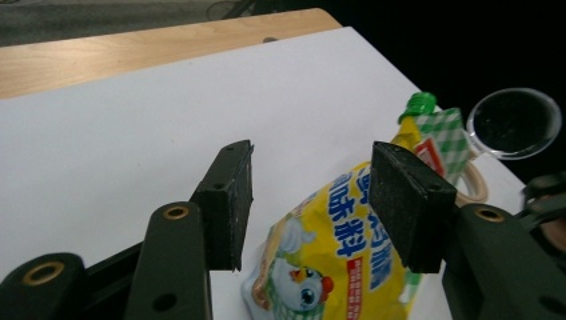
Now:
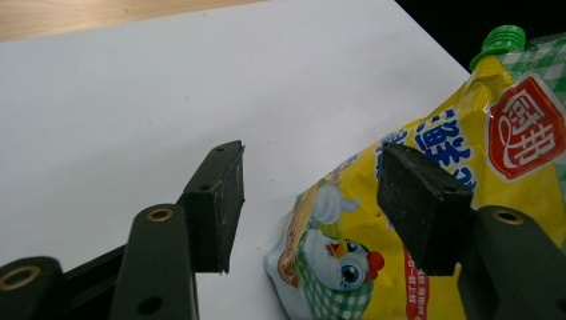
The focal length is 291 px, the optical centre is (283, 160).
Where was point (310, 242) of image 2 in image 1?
[277, 269]
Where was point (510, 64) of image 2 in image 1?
[420, 125]
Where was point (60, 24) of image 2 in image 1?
[60, 77]
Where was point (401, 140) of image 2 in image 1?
[346, 182]
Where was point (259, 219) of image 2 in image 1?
hidden
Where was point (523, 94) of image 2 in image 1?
[425, 150]
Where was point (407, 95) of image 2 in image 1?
[376, 128]
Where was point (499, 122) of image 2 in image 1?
hidden
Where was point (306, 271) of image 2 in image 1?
[274, 295]
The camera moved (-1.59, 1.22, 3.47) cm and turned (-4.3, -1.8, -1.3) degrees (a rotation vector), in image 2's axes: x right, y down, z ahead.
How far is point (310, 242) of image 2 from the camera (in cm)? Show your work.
In image 1: (277, 269)
Lens distortion: small
Corrected for the turn = (277, 269) rotated by (4.3, 1.8, 1.3) degrees = (284, 245)
Parallax in x = 284 − 310 = -26 px
Pixels from centre = 284 − 283 = 1 px
Depth = (focal length × move right − pixels from centre × move ahead) ÷ parallax = (291 × (-1.59) − 1 × 3.47) ÷ (-26) = (-462.69 − 3.47) ÷ (-26) = -466.16 ÷ (-26) = 17.9 cm
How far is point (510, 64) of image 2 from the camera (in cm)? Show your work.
In image 1: (420, 125)
Lens distortion: small
Corrected for the turn = (420, 125) rotated by (4.3, 1.8, 1.3) degrees = (434, 105)
Parallax in x = 434 − 510 = -76 px
Pixels from centre = 434 − 283 = 151 px
Depth = (focal length × move right − pixels from centre × move ahead) ÷ parallax = (291 × (-1.59) − 151 × 3.47) ÷ (-76) = (-462.69 − 523.97) ÷ (-76) = -986.66 ÷ (-76) = 13.0 cm
